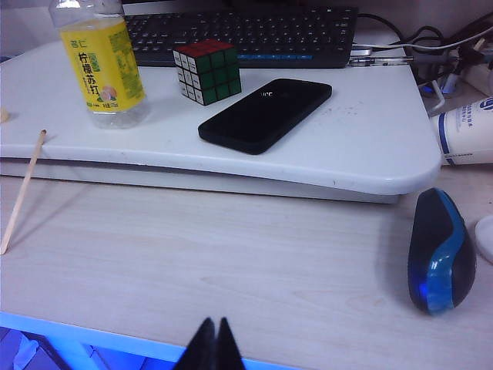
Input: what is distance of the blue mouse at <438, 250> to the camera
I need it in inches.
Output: 8.8
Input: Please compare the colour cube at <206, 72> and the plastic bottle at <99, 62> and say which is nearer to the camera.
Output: plastic bottle
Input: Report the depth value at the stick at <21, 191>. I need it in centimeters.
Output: 37.3
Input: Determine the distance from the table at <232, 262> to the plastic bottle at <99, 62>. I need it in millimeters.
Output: 240
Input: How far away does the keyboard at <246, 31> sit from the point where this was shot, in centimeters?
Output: 56.3
